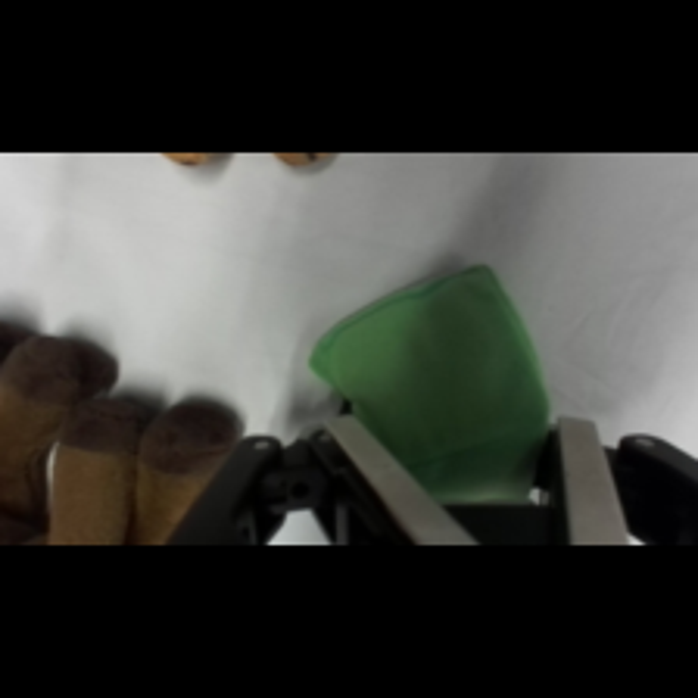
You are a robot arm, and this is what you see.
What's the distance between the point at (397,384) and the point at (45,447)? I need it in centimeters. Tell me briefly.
approx 14 cm

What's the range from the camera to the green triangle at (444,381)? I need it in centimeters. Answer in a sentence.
I'd estimate 13 cm.

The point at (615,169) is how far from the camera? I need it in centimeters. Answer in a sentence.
I'd estimate 14 cm.

